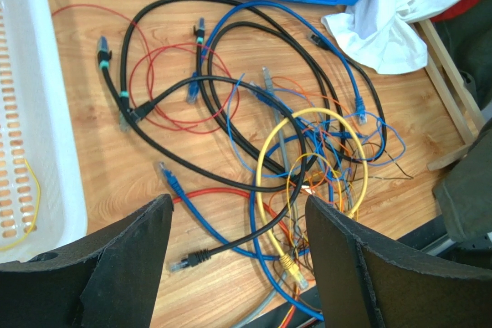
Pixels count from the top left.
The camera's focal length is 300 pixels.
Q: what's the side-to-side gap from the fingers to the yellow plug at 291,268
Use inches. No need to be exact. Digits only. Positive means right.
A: 2
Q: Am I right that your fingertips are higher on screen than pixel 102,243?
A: yes
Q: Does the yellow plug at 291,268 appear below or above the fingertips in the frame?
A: below
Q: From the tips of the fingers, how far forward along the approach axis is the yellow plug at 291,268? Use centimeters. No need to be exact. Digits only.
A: 5
